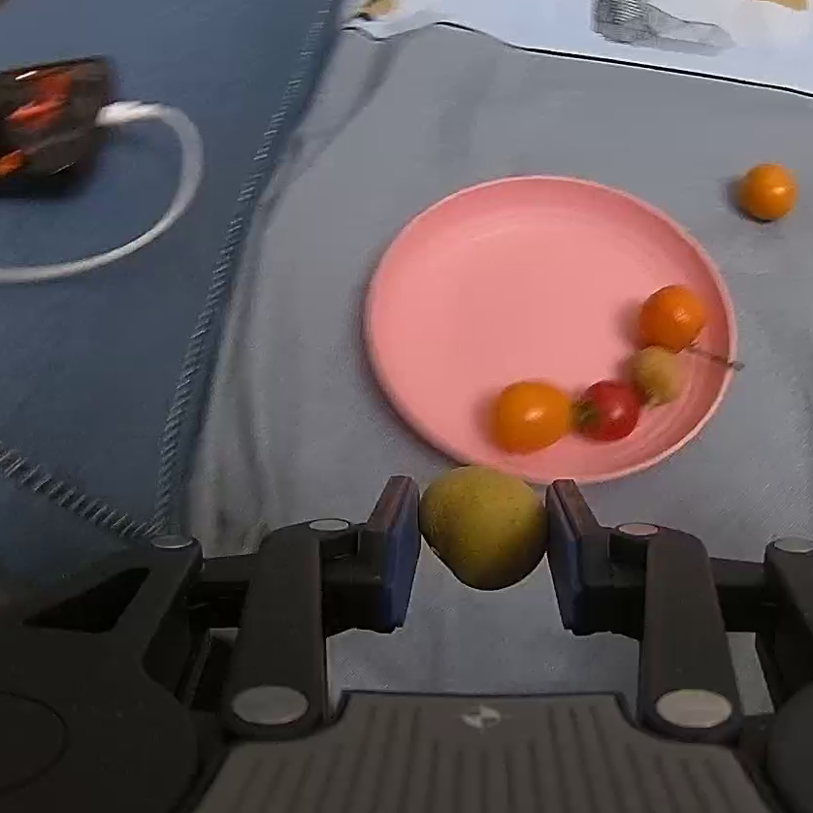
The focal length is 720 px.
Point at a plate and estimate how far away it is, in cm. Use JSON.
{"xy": [487, 265], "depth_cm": 42.6}
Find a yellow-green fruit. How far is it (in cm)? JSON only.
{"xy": [484, 527], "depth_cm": 12.9}
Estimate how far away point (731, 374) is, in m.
0.395
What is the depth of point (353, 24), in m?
0.574
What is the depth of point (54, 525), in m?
0.228
